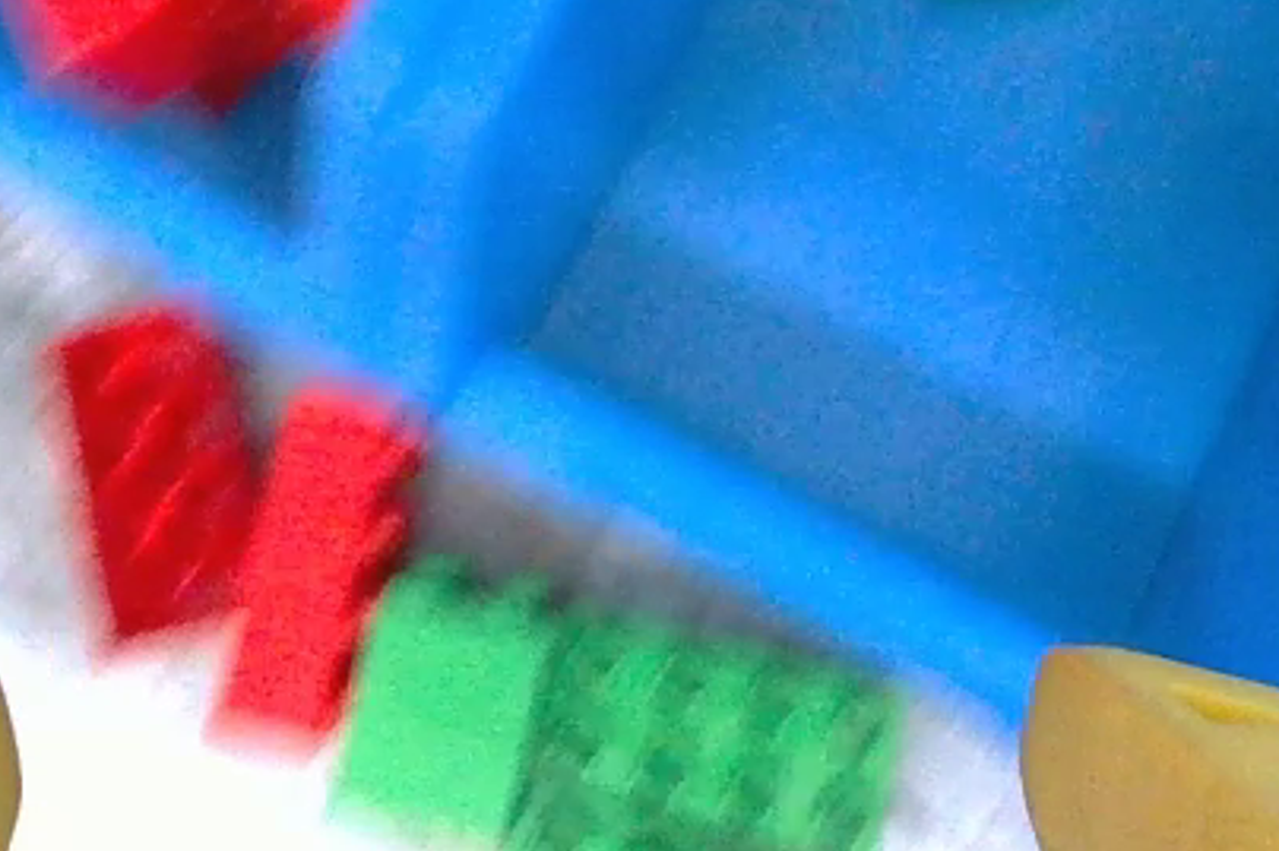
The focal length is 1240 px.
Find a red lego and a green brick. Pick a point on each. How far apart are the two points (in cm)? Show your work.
Red lego: at (147, 384), depth ≈ 24.2 cm
Green brick: at (732, 748), depth ≈ 22.1 cm
Difference across the image ≈ 12.8 cm
Depth difference = 24.2 - 22.1 = 2.1 cm
Total distance = √(difference across the image² + depth difference²) = √(12.8² + 2.1²) = 13.0 cm
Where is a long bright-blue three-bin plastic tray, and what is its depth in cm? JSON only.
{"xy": [1020, 321], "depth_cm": 24.3}
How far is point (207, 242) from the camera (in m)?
0.209
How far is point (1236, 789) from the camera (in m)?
0.068
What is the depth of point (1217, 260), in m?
0.240
